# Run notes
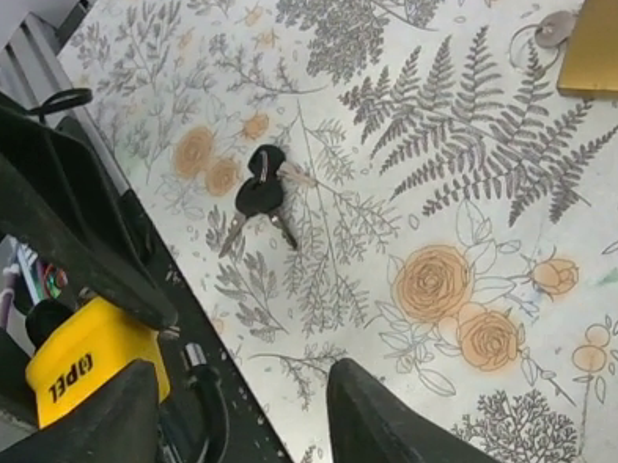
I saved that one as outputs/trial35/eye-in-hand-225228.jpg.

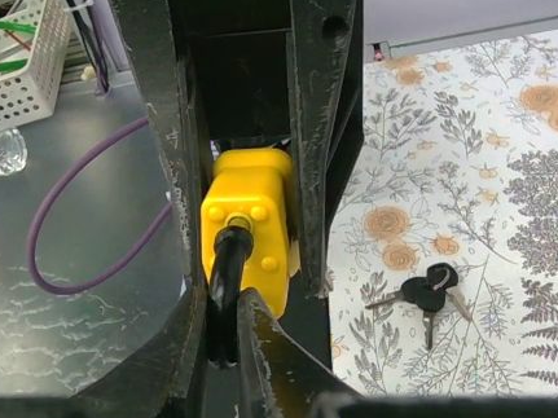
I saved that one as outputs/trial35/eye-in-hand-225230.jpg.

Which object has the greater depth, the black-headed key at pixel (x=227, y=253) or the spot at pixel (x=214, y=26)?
The spot at pixel (x=214, y=26).

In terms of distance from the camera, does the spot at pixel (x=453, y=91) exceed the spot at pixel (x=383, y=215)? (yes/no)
Yes.

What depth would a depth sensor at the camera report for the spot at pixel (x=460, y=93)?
61.7cm.

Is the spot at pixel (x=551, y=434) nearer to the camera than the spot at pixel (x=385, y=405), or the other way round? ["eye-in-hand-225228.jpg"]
The spot at pixel (x=385, y=405).

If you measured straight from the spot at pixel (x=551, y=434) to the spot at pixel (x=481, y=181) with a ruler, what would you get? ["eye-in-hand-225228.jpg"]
12.4cm.

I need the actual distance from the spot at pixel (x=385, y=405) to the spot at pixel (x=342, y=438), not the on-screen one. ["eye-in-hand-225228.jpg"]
2.4cm.

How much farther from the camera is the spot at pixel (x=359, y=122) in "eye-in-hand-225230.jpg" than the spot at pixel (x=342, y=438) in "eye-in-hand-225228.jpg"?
9.0cm.

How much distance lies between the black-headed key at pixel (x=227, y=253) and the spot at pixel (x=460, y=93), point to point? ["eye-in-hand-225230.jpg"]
52.8cm.

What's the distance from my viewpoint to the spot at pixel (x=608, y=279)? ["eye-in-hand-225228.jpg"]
29.1cm.

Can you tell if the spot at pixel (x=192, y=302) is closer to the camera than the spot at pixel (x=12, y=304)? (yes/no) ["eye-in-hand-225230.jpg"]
Yes.

